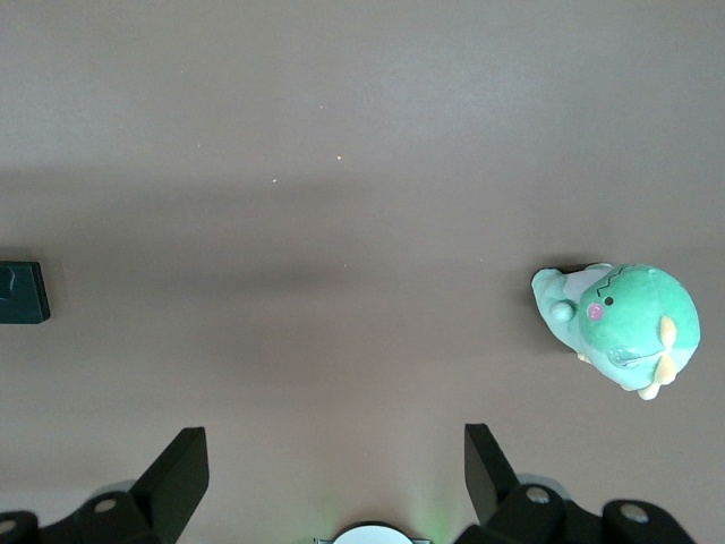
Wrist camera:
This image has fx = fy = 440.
Has the spot at pixel (484,487) got more than 6 centimeters of space between it and the camera? -> yes
how far is the spot at pixel (484,487) from the spot at pixel (280,459) in real life -> 60.2 centimeters
Is the spot at pixel (64,448) less than 100 centimeters from the camera? -> yes
Which is closer: the spot at pixel (280,459), the spot at pixel (216,86)? -> the spot at pixel (216,86)
depth from camera for the spot at pixel (180,147) -> 52.4 centimeters
What's the depth to the spot at pixel (586,17)? -> 47.5 centimeters
